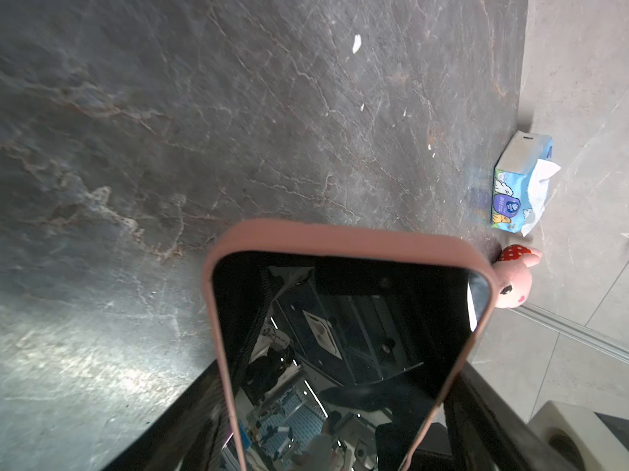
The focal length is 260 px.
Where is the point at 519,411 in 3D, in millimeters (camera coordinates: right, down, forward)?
(610, 489, 751)

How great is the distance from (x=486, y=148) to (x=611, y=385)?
0.843 metres

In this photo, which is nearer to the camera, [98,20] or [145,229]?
[98,20]

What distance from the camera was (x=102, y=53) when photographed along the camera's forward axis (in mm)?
90

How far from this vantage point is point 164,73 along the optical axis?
0.101 m

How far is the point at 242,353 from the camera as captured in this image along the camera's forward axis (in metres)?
0.085

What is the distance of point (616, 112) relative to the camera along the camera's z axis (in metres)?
0.349

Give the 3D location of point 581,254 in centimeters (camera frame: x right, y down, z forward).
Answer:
(62.9, 4.2, 56.8)

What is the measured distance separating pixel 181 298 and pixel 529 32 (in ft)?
1.742

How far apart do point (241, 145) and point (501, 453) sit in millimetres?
136

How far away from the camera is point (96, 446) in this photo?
0.128 meters

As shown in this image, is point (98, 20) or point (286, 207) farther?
point (286, 207)

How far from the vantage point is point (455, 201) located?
333 millimetres

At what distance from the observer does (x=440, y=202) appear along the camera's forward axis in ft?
0.991

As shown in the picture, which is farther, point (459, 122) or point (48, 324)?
point (459, 122)

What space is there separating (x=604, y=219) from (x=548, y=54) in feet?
1.134

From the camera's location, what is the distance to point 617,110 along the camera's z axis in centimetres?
34.6
